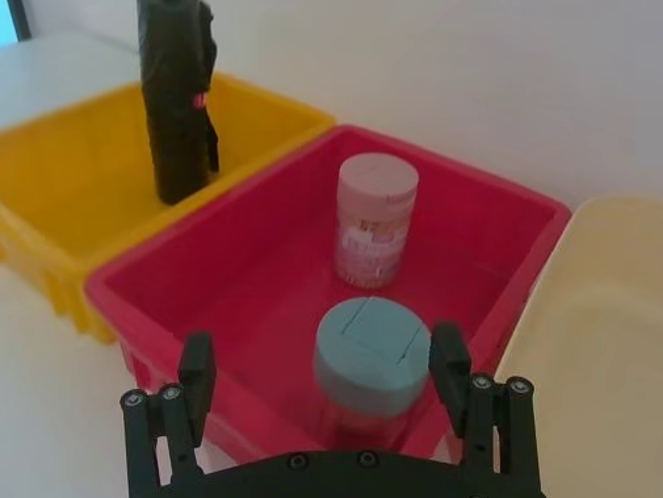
Please report the distance between the lens and the spot at pixel (193, 203).
11.9 in
What is the depth value of the spot at pixel (145, 250)?
10.6 in
Under 6.1 in from the camera, the spot at pixel (577, 352)? Yes or no?
No
In this image, which is closer: the spot at pixel (189, 11) or the spot at pixel (272, 133)?
The spot at pixel (189, 11)
what is distance of the spot at pixel (661, 231) to the camera
13.6 in
Quick one: depth of the spot at pixel (131, 206)?
15.9 in
need distance the spot at pixel (145, 250) to the spot at pixel (131, 206)
6.0 in
